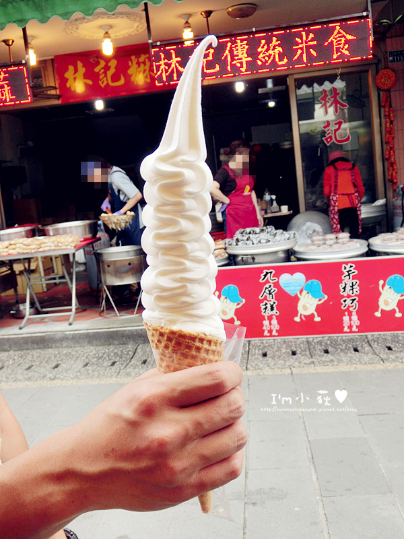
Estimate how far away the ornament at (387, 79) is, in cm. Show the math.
Endpoints: (386, 68), (386, 90)
True span ≈ 22.6 cm
Span in pixels = 90 − 68 = 22 px
Focal length ≈ 590 px
Depth = focal length × true span / span in pixels = 590 × 22.6 / 22 = 606.1 cm
